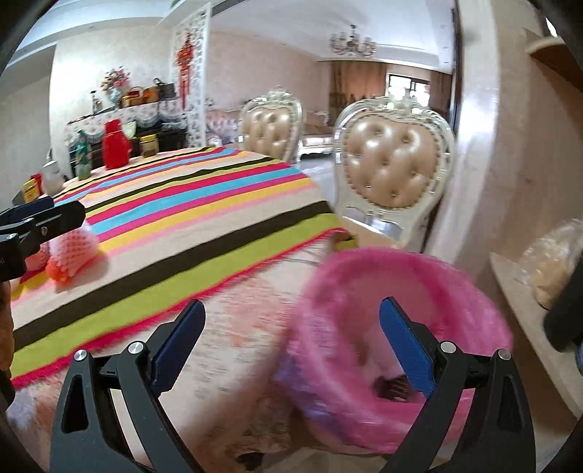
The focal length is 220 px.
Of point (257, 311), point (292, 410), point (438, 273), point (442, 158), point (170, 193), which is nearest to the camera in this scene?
point (292, 410)

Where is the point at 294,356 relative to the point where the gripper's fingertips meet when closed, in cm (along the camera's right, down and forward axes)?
(-0.1, 5.8, 3.8)

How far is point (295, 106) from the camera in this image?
3.776 feet

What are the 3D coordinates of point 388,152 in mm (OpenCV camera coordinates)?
(383, -359, 804)

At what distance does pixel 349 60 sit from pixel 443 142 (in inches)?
203.67

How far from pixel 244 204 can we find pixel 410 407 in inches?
15.64

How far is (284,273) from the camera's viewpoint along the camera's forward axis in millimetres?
257

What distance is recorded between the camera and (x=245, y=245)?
0.299m

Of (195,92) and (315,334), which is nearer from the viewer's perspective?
(315,334)

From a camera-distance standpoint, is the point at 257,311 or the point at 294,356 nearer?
the point at 294,356

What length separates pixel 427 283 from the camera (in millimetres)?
252

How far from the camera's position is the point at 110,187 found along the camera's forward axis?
0.530 m

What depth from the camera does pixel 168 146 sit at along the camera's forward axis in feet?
7.446

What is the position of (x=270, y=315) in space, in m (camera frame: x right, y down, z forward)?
(-0.022, 0.070, 0.204)

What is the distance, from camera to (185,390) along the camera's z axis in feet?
0.421

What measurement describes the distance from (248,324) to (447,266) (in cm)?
25.3

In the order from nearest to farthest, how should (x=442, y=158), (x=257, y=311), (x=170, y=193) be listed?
(x=257, y=311)
(x=170, y=193)
(x=442, y=158)

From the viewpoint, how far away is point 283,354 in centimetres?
17.5

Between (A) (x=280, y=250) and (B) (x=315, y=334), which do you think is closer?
(B) (x=315, y=334)

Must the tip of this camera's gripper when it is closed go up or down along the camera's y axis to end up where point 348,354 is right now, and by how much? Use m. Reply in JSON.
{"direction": "down", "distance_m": 0.055}

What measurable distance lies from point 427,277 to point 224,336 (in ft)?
0.811

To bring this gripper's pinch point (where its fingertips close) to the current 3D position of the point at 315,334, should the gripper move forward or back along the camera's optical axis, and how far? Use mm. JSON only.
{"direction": "forward", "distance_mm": 38}

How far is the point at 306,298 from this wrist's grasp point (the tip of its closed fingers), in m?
0.076

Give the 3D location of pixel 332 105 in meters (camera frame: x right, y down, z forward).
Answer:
(0.971, -3.402, 4.858)

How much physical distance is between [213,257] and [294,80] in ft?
16.332

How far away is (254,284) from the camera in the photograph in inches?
9.38

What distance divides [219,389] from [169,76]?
3.580m
